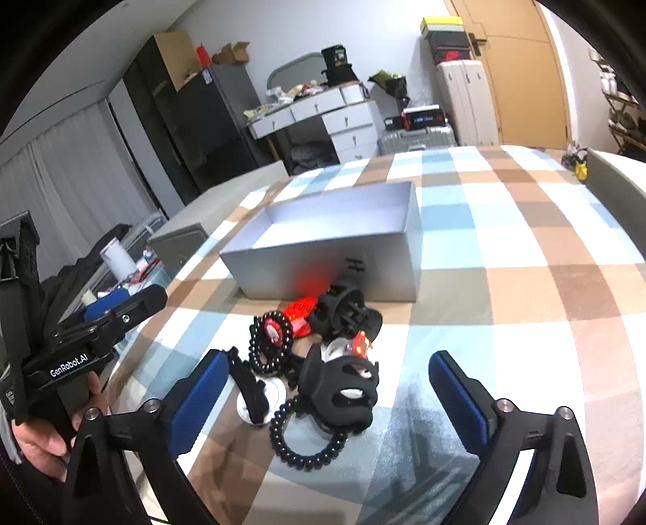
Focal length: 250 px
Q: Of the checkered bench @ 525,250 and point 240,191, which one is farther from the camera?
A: point 240,191
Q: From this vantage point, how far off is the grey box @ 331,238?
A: 17 centimeters
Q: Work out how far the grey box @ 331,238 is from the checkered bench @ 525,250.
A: 18 centimeters
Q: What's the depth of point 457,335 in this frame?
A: 15 centimeters
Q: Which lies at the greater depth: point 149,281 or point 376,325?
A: point 149,281
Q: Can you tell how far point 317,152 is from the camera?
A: 186 centimeters
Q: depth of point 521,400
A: 10 centimeters
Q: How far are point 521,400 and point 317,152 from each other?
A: 210 centimeters
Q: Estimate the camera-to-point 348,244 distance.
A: 17 centimeters
